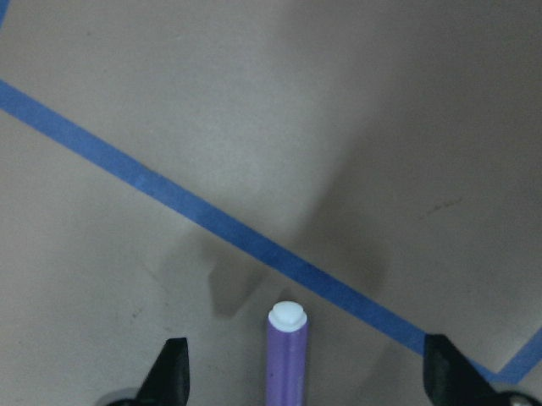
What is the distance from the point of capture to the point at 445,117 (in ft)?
0.447

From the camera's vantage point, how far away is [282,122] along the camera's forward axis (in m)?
0.140

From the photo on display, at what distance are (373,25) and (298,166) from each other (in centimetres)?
5.3

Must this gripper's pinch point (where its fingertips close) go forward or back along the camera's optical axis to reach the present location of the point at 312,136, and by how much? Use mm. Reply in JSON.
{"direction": "back", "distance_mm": 19}

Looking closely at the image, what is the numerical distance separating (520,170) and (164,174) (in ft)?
0.425

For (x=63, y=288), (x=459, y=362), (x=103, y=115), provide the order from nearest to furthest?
1. (x=459, y=362)
2. (x=103, y=115)
3. (x=63, y=288)

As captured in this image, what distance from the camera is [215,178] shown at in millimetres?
148

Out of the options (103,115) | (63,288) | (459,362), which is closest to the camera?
(459,362)

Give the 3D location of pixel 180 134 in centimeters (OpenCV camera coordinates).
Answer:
(-3.4, -2.6, 14.4)

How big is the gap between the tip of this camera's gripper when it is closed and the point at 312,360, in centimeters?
1.3

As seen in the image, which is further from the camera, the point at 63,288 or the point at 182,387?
the point at 63,288

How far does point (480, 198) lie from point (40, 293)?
0.181m

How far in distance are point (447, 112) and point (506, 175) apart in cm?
3.2

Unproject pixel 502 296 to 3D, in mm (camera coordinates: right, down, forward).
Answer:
(90, 36, 154)

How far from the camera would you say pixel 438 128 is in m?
0.137

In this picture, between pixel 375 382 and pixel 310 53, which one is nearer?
pixel 310 53

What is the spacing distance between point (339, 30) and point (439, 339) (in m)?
0.112

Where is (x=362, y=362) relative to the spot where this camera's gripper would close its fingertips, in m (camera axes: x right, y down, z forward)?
(0.026, 0.010, 0.006)

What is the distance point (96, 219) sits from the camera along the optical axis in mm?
155

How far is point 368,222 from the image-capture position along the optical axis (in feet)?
0.488

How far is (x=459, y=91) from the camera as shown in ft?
0.438

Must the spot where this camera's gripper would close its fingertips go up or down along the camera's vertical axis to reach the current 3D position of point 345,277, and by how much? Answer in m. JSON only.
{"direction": "up", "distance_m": 0.028}

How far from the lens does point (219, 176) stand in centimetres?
14.7

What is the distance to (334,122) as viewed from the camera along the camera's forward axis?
13.9 centimetres

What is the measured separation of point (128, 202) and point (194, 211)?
2.6 cm

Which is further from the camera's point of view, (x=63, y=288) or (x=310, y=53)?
(x=63, y=288)

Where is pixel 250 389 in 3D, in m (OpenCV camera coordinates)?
(-0.010, 0.082, 0.175)
